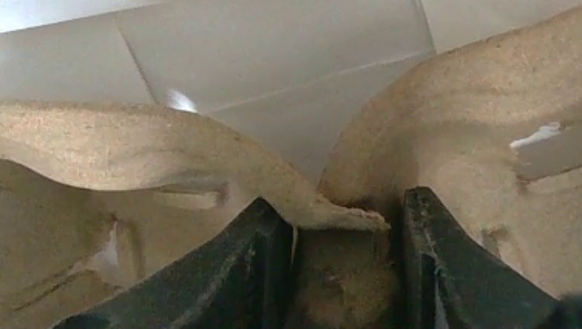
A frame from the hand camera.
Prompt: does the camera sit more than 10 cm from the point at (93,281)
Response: Yes

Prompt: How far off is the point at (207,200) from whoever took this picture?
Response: 16 cm

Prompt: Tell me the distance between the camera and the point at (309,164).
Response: 18 cm

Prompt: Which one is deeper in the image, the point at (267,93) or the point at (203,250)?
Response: The point at (267,93)

